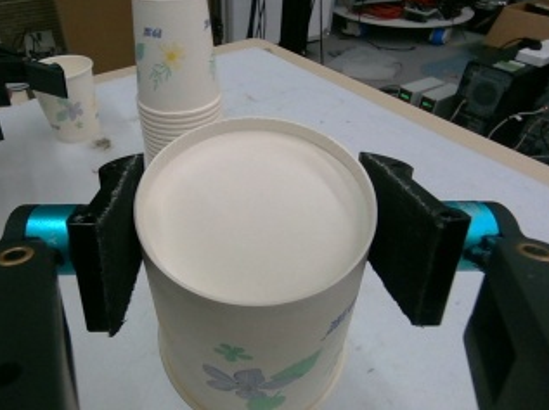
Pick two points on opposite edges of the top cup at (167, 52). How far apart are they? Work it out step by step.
Physical span ≈ 5.6 cm
Edges: (135, 55), (211, 49)
Apparent span = √((211 - 135)² + (55 - 49)²) = 76 px
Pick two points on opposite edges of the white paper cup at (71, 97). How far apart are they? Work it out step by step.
Physical span ≈ 5.9 cm
Edges: (40, 102), (94, 95)
Apparent span = √((94 - 40)² + (102 - 95)²) = 54 px
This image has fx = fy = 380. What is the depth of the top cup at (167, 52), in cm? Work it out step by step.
Distance = focal length · physical span / apparent span = 380 · 5.6 / 76 = 28.0 cm
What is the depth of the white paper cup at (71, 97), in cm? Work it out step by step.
Distance = focal length · physical span / apparent span = 380 · 5.9 / 54 = 41.5 cm
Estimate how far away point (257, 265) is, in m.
0.079
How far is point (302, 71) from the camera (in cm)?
58.0
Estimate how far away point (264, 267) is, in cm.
7.9
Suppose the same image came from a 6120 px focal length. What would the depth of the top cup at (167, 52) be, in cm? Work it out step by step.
Distance = focal length · physical span / apparent span = 6120 · 5.6 / 76 = 450.9 cm
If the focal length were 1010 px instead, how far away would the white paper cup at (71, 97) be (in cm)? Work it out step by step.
Distance = focal length · physical span / apparent span = 1010 · 5.9 / 54 = 110.4 cm
